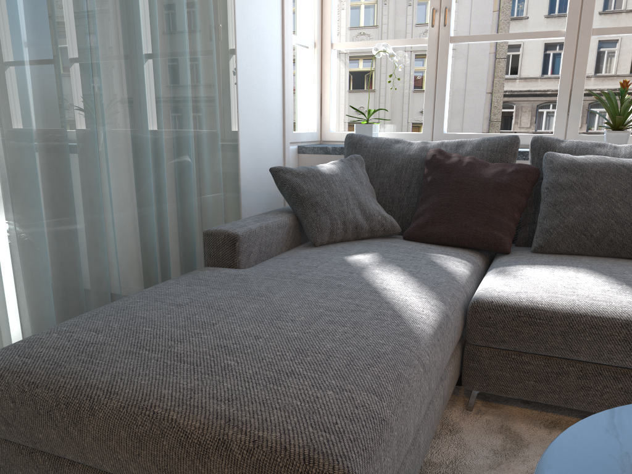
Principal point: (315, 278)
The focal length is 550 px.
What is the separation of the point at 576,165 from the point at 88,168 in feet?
5.94

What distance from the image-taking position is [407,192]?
2.49 metres

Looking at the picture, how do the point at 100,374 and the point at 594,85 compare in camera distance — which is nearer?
the point at 100,374

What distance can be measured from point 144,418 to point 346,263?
109 cm

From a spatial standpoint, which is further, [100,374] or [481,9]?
[481,9]

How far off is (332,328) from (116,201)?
975 millimetres

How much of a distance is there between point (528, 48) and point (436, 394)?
59095 mm

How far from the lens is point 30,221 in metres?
1.57

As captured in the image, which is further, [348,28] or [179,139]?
[348,28]

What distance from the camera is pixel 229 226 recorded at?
2031 millimetres

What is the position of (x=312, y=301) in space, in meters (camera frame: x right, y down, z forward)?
(-0.01, 0.07, 1.54)

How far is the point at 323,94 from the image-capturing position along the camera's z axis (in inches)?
129

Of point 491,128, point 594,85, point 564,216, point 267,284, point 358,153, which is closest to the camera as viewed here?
point 267,284

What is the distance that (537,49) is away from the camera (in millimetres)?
51907

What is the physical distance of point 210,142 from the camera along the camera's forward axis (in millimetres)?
2327

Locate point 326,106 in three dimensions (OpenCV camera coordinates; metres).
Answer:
(0.07, -1.04, 3.30)

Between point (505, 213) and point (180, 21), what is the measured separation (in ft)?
4.83

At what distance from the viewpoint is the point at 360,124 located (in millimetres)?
2998

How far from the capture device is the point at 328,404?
101 centimetres

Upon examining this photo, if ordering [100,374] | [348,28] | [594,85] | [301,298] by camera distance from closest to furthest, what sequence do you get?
[100,374] → [301,298] → [594,85] → [348,28]

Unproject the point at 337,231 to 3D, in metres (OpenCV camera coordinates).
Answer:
(0.09, -0.19, 2.28)

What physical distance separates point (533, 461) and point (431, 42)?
230 centimetres

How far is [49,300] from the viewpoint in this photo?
1.66 m
